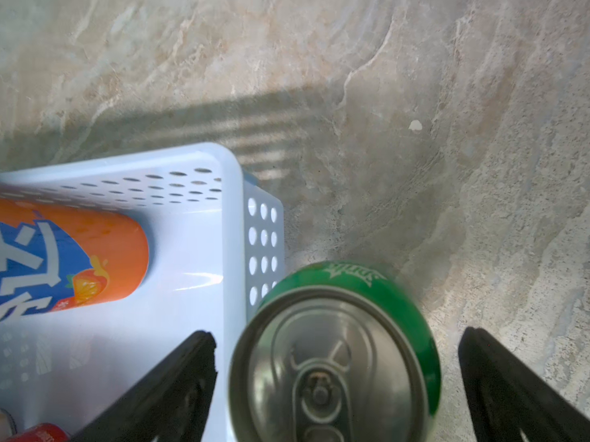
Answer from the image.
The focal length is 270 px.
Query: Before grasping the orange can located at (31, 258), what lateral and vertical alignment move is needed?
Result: 6.4 inches to the left / 0.4 inches up
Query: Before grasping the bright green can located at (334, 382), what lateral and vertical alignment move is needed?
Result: 0.0 inches to the right / 0.9 inches up
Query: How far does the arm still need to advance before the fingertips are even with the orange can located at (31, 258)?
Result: around 2.3 inches
